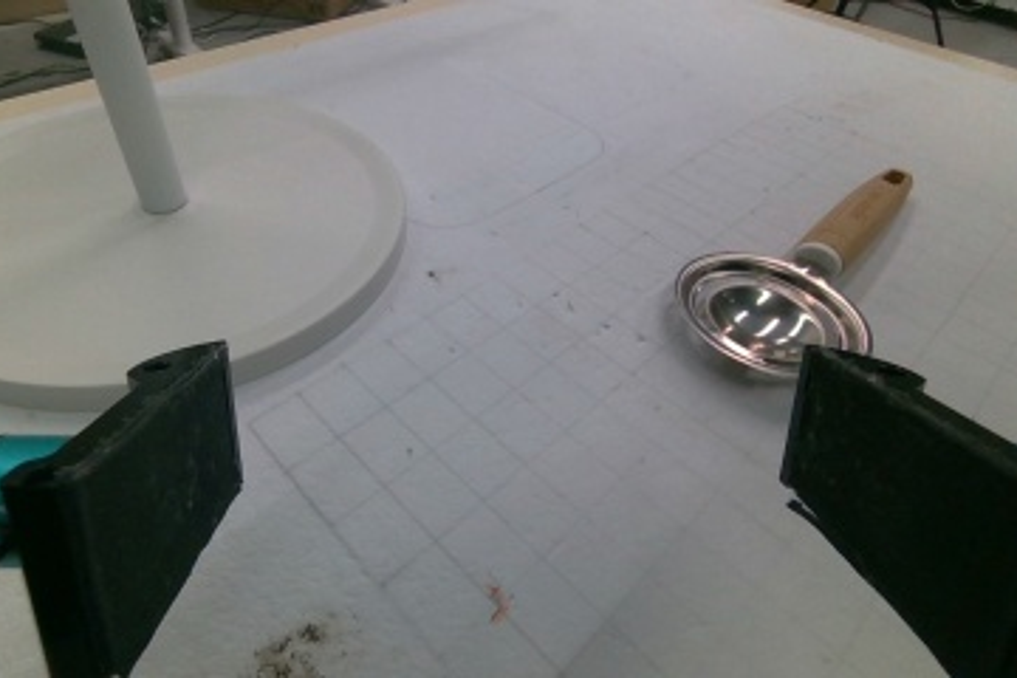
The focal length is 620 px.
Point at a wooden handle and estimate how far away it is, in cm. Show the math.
Pixel: (857, 216)
Opposite edges: (836, 203), (874, 241)
Size in the image = sqrt((874 - 836)**2 + (241 - 203)**2) = 54 px
Real size ~ 2.4 cm
Distance = focal length * real size / size in the image = 620 * 2.4 / 54 = 27.6 cm
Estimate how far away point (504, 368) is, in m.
0.225
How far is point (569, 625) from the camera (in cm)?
16.2
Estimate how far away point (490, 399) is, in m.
0.214
